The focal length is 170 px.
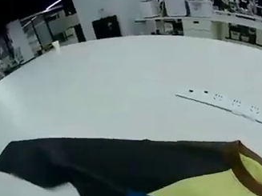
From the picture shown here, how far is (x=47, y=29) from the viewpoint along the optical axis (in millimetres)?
5038

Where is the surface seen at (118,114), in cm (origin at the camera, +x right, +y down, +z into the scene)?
(-2.4, 3.2, 34.0)

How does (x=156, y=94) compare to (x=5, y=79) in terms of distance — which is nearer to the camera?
(x=156, y=94)

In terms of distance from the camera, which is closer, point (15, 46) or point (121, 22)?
point (121, 22)

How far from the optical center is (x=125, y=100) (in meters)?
0.380

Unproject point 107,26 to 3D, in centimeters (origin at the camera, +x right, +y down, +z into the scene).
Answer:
(-31.5, -112.7, 242.9)

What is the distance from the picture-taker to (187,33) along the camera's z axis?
202.5 cm

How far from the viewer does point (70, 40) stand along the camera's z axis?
16.358 feet

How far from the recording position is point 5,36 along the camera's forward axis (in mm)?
4205

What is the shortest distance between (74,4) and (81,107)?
3042 mm

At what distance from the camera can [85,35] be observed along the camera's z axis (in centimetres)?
293.2

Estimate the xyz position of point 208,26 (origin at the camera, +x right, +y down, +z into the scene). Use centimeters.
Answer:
(96.0, -92.0, 181.0)

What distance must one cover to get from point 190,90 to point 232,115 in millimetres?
117

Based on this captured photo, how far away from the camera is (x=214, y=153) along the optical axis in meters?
0.210

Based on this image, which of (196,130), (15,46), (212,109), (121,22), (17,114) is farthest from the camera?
(15,46)

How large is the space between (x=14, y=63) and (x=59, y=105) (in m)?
5.247

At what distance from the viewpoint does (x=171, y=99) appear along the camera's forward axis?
0.350m

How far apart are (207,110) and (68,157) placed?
26.5 cm

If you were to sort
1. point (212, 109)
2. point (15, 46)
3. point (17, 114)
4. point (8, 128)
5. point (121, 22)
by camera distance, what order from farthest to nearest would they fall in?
1. point (15, 46)
2. point (121, 22)
3. point (17, 114)
4. point (8, 128)
5. point (212, 109)

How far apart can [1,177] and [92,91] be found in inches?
12.40

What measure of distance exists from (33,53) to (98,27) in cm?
376.6

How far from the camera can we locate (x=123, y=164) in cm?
22.3
